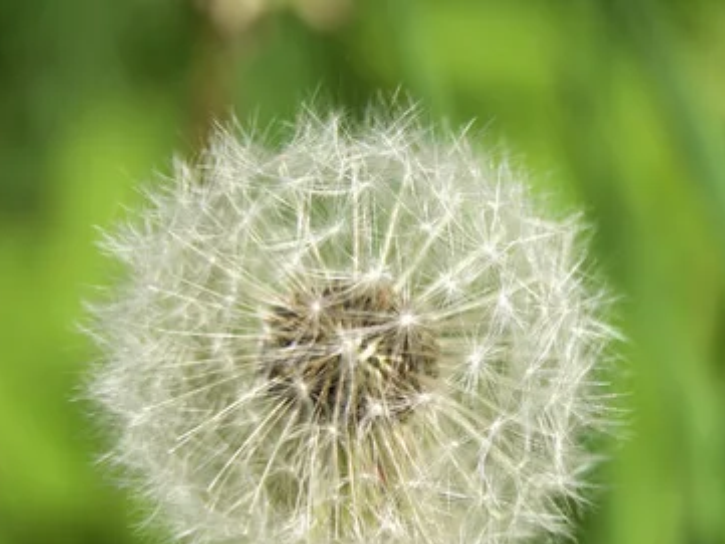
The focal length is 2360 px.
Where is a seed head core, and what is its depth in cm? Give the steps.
Pixel: (348, 354)
Opposite edges: (264, 346), (436, 364)
Size in pixels = √((436 − 264)² + (364 − 346)²) = 173 px
Actual size ≈ 1.5 cm
Distance from the camera = focal length × actual size ÷ size in pixels = 2360 × 1.5 ÷ 173 = 20.5 cm
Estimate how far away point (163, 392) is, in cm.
20.5
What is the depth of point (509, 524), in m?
0.202
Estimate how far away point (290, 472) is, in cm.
19.5
